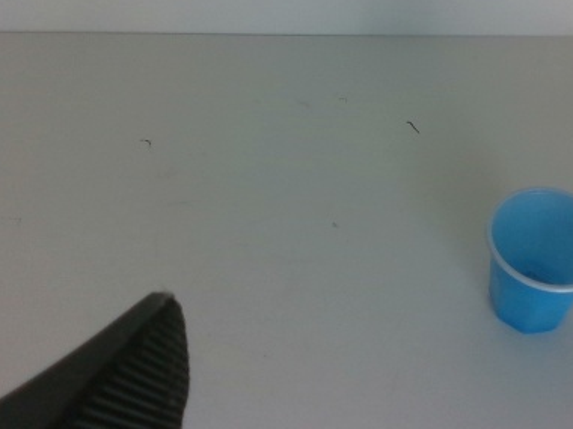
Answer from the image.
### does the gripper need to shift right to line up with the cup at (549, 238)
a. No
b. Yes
b

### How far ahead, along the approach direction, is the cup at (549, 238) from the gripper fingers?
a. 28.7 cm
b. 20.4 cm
a

